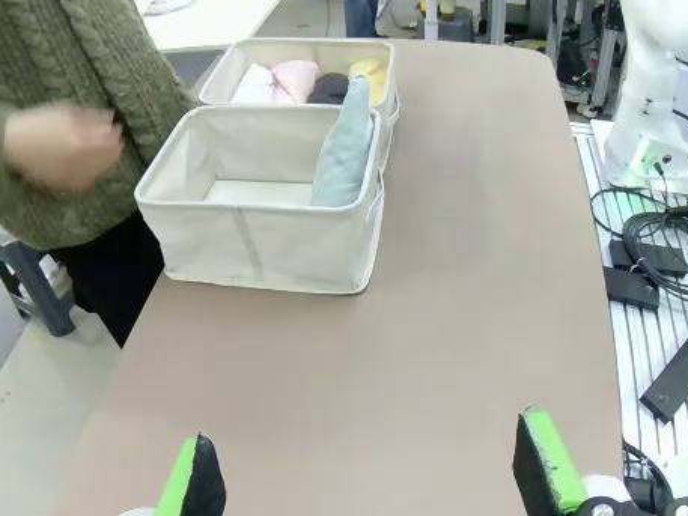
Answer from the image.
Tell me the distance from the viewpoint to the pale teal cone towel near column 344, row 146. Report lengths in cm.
65.4 cm.
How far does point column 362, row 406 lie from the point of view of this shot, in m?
0.572 m.
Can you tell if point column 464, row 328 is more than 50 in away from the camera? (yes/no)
No.
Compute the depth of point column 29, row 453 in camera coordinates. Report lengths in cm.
142.5 cm.
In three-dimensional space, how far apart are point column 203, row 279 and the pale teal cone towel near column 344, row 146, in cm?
24.9 cm.
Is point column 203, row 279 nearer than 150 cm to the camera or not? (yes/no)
Yes.
